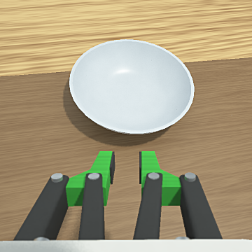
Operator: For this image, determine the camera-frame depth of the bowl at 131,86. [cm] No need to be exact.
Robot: 31 cm.
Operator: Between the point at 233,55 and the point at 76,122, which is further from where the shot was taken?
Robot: The point at 233,55.
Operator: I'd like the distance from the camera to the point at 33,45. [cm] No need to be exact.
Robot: 35 cm.
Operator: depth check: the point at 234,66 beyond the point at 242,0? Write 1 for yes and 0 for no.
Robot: 0
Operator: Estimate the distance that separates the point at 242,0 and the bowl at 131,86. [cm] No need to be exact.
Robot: 26 cm.
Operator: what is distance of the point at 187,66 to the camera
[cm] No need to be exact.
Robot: 34 cm.
